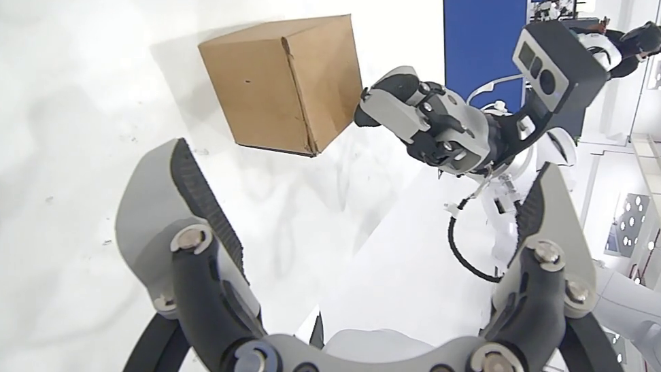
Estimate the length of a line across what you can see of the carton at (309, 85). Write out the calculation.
Real size ≈ 10.9 cm
Edge pixels: (219, 101), (360, 77)
Size in pixels = sqrt((360 - 219)^2 + (101 - 77)^2) = 143 px
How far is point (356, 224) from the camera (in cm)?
46.2
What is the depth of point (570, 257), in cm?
8.5
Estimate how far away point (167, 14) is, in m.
0.205
